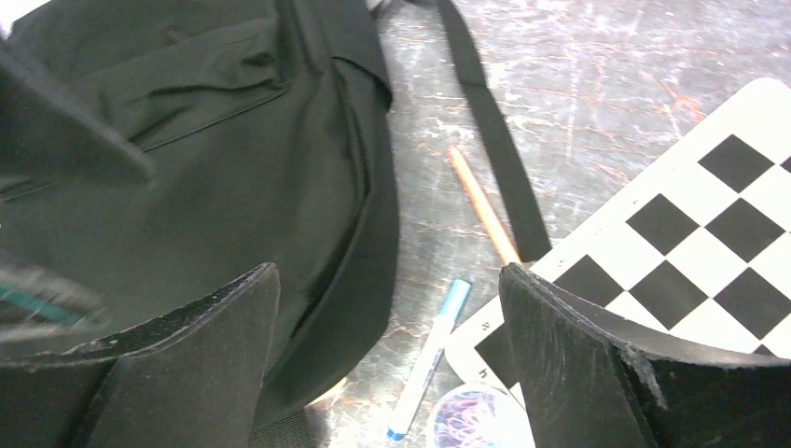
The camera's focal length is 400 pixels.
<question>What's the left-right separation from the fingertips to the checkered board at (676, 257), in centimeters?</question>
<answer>right 21 cm</answer>
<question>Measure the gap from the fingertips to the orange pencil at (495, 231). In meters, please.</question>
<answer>roughly 0.18 m</answer>
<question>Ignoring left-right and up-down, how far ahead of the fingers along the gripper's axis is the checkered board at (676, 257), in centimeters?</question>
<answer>roughly 8 cm</answer>
